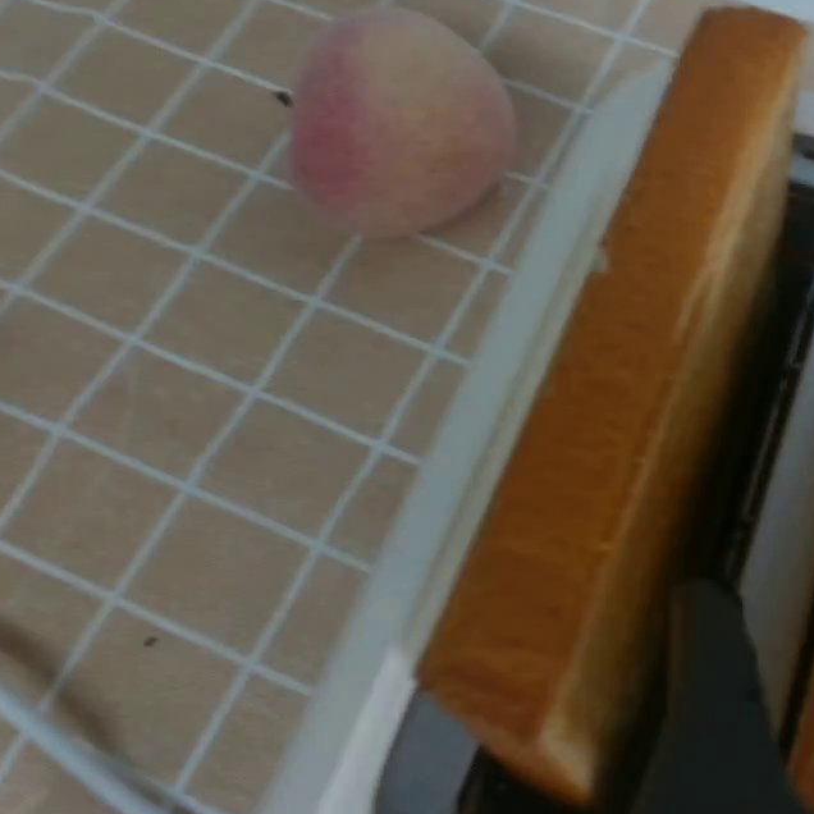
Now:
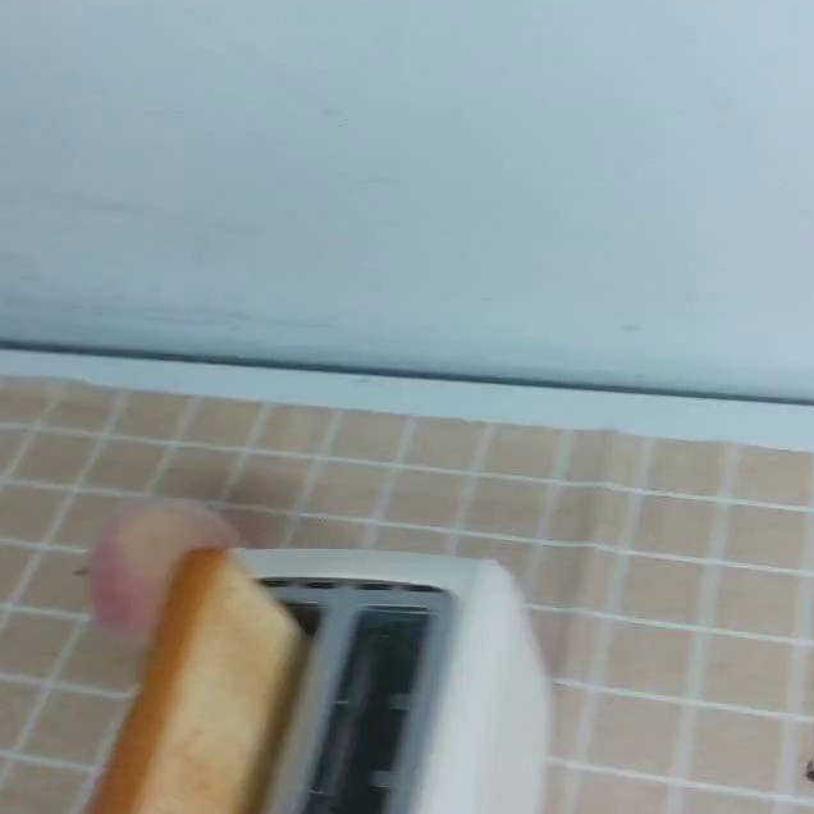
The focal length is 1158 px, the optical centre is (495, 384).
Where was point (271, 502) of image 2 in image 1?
[550, 84]
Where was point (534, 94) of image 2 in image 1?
out of view
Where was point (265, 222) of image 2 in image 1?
out of view
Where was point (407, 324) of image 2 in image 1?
out of view
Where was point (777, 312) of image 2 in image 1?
out of view
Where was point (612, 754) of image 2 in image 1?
out of view
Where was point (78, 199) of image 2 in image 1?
out of view
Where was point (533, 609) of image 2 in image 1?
out of view
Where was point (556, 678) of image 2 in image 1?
out of view
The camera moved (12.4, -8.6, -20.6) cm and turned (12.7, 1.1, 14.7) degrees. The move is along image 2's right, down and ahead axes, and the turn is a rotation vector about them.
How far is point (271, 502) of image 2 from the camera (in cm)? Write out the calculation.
Match in image 1: (550, 84)
Lens distortion: small
With the camera's turn undone = (550, 84) rotated by (-12.7, -1.1, -14.7) degrees = (483, 343)
Parallax in x = 483 - 271 = 212 px
Pixels from centre = 483 - 495 = -12 px
Depth = (focal length × move right - pixels from centre × move ahead) / parallax = (1158 × 12.4 - (-12) × (-20.6)) / 212 = (14359.2 - 247.2) / 212 = 14112 / 212 = 66.6 cm
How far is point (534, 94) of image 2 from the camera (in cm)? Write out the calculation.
Match in image 1: out of view, so can't triangulate
Depth ≈ 53.5 cm
